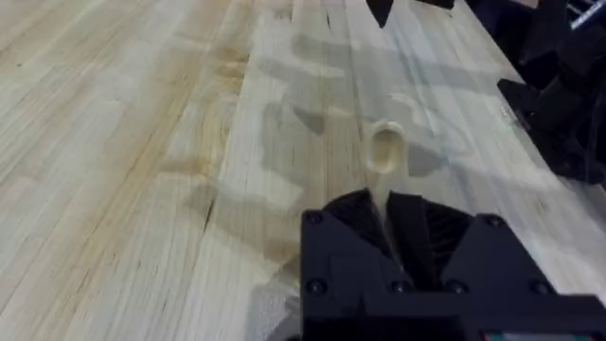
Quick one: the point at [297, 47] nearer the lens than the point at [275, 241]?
No

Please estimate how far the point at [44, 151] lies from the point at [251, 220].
16 centimetres

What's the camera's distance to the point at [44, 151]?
26 centimetres

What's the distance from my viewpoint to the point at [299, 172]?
31 centimetres

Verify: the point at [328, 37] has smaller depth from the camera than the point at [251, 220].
No

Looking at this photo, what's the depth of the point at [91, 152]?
27 centimetres

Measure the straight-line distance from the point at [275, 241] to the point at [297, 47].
30 centimetres

